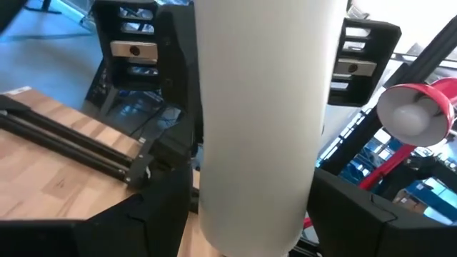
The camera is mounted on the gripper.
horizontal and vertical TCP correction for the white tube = 0.000 meters to the right, 0.057 meters up.
